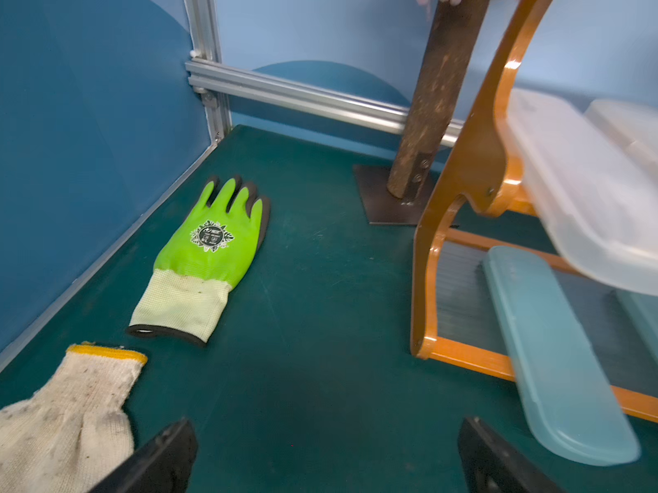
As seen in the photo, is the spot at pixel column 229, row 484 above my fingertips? Nope
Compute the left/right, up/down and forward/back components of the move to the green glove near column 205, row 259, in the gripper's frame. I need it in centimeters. 12.5 cm left, 3.8 cm down and 18.9 cm forward
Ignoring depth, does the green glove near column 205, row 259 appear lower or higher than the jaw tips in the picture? Higher
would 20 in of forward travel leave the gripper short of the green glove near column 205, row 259 Nope
